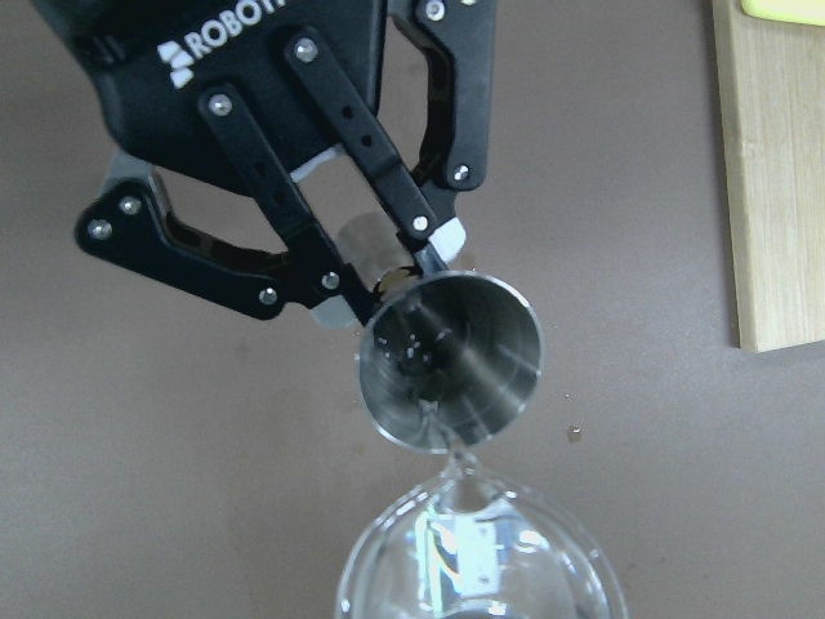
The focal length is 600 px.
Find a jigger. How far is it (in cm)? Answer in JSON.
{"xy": [451, 347], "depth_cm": 17.2}
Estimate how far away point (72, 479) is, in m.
0.374
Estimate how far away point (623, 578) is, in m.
0.446
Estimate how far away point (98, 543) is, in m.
0.381
